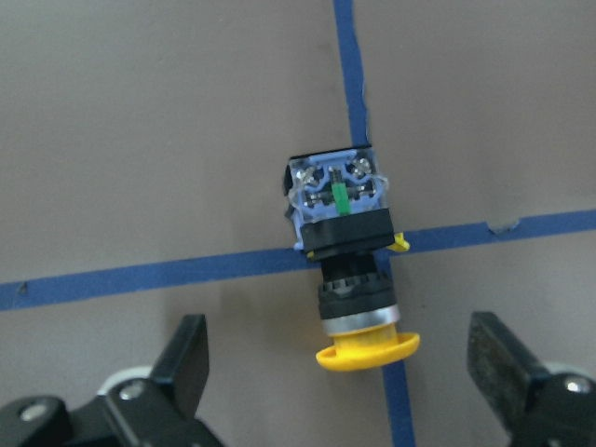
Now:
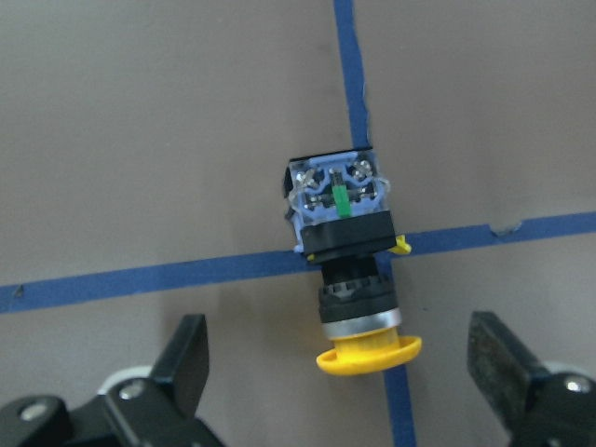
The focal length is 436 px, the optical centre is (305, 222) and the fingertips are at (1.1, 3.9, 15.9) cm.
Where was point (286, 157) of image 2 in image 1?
[286, 155]
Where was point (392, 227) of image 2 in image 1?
[391, 225]
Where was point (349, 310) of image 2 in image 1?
[348, 307]
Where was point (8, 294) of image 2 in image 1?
[12, 291]
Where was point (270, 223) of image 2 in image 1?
[270, 221]
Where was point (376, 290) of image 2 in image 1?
[375, 286]
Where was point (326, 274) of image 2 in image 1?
[326, 271]
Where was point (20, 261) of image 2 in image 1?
[25, 259]
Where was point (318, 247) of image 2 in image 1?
[318, 244]
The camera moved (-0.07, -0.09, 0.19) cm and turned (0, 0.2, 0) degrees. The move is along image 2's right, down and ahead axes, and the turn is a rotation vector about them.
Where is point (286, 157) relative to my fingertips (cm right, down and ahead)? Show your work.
Same point in image 1: (286, 155)
Lens distortion: small
Corrected for the turn = (286, 155) rotated by (0, -0.2, 0) degrees = (284, 155)
Shift in x = 284 - 286 = -2 px, too small to triangulate
Depth by eye ≈ 18.4 cm
Right of the camera = (x - centre x) · depth / focal length = (286 - 305) · 18.4 / 436 = -0.8 cm
Down from the camera = (y - centre y) · depth / focal length = (157 - 222) · 18.4 / 436 = -2.7 cm
From the fingertips = (right, down, depth) - fingertips = (-0.8, -2.7, 18.4) - (1.1, 3.9, 15.9) = (-1.9, -6.6, 2.5) cm
Is that point where the fingertips would close? no
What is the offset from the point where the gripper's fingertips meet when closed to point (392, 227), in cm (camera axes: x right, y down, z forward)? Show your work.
Same point in image 1: (391, 225)
Lens distortion: small
Corrected for the turn = (391, 225) rotated by (0, -0.2, 0) degrees = (389, 225)
Shift in x = 389 - 392 = -3 px, too small to triangulate
Depth by eye ≈ 15.6 cm
Right of the camera = (x - centre x) · depth / focal length = (392 - 305) · 15.6 / 436 = 3.1 cm
Down from the camera = (y - centre y) · depth / focal length = (227 - 222) · 15.6 / 436 = 0.2 cm
From the fingertips = (right, down, depth) - fingertips = (3.1, 0.2, 15.6) - (1.1, 3.9, 15.9) = (2.0, -3.7, -0.3) cm
Is that point where the fingertips would close? no
